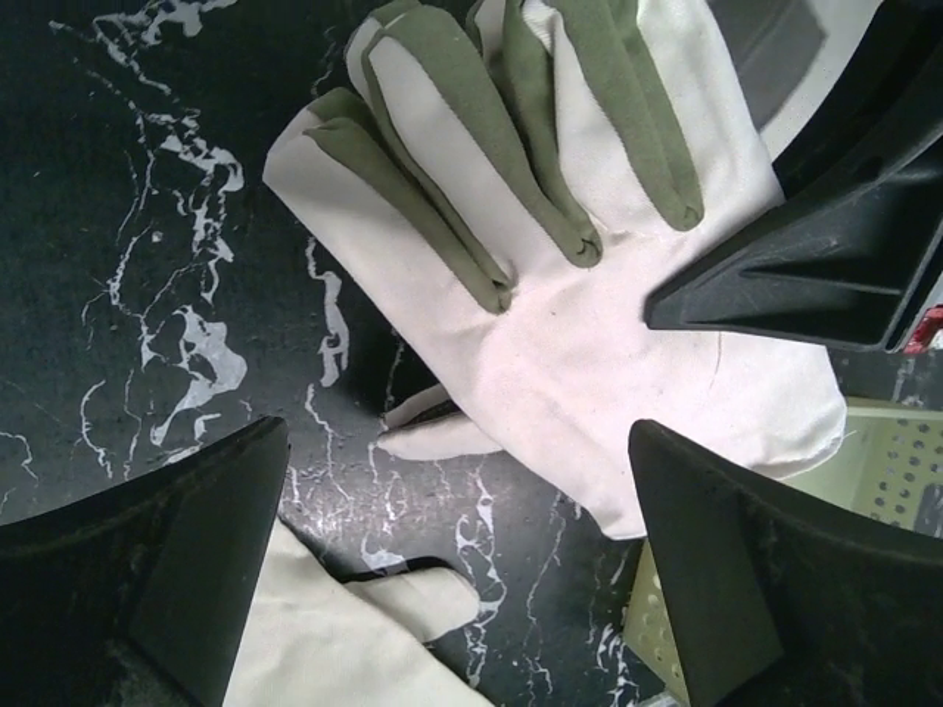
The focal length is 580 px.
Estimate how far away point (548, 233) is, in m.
0.181
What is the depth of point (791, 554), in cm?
7.6
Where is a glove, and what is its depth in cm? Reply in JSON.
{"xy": [509, 192], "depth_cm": 17.4}
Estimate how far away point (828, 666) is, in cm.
6.9
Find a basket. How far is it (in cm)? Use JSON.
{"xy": [886, 472], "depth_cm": 49.7}
